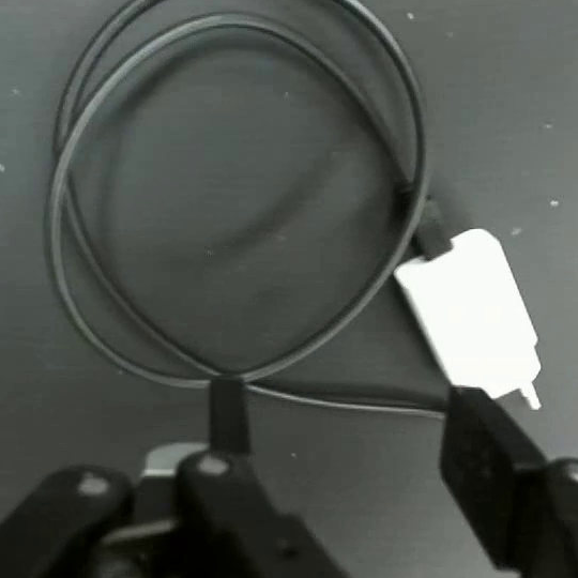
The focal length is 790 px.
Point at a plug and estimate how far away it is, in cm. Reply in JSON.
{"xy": [472, 314], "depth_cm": 31.8}
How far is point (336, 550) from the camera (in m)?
0.38
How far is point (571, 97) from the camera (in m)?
0.29
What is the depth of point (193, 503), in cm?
11.5
